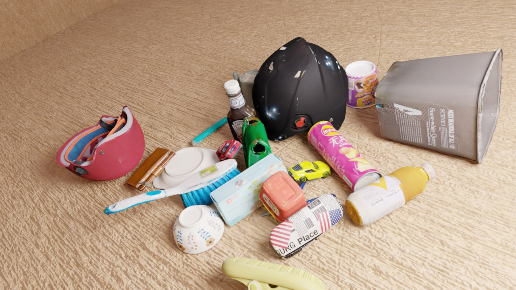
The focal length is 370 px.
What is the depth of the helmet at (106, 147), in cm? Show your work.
Endpoints: (58, 164), (132, 113)
Real size ≈ 24.9 cm
Apparent size = √((132 − 58)² + (164 − 113)²) = 90 px
Depth = focal length × real size / apparent size = 370 × 24.9 / 90 = 102.4 cm
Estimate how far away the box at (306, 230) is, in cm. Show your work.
Endpoints: (273, 249), (338, 200)
Real size ≈ 15.8 cm
Apparent size = √((338 − 273)² + (249 − 200)²) = 81 px
Depth = focal length × real size / apparent size = 370 × 15.8 / 81 = 72.2 cm
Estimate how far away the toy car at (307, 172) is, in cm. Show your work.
Endpoints: (289, 174), (329, 167)
Real size ≈ 9.5 cm
Apparent size = √((329 − 289)² + (174 − 167)²) = 41 px
Depth = focal length × real size / apparent size = 370 × 9.5 / 41 = 85.7 cm
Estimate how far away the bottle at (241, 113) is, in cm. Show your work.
Endpoints: (223, 85), (241, 136)
Real size ≈ 14.0 cm
Apparent size = √((241 − 223)² + (136 − 85)²) = 54 px
Depth = focal length × real size / apparent size = 370 × 14.0 / 54 = 95.9 cm
